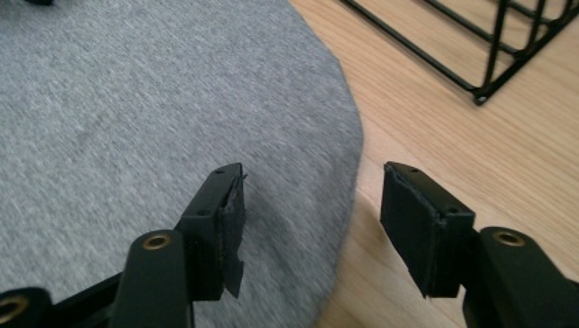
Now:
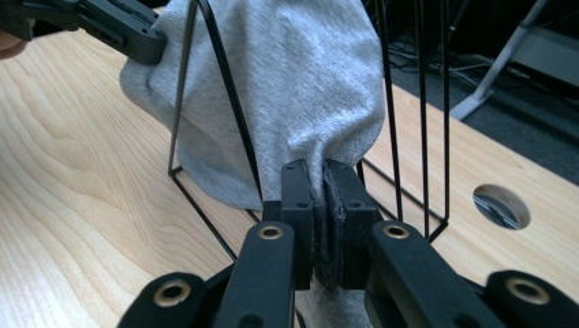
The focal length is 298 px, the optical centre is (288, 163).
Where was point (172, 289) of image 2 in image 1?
on the gripper
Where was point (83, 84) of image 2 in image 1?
out of view
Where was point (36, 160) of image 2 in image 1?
out of view
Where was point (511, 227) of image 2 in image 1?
out of view
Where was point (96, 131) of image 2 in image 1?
out of view
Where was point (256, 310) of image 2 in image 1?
on the gripper
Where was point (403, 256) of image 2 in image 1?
on the gripper
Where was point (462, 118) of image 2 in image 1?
out of view
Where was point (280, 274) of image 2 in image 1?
on the gripper
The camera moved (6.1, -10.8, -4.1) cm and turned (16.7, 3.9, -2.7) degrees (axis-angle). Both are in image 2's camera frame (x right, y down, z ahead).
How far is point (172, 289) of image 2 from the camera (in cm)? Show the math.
Same point in image 1: it moves with the camera, so can't triangulate
Estimated depth ≈ 5.6 cm
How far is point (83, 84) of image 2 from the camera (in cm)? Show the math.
Same point in image 1: out of view, so can't triangulate
Estimated depth ≈ 34.4 cm
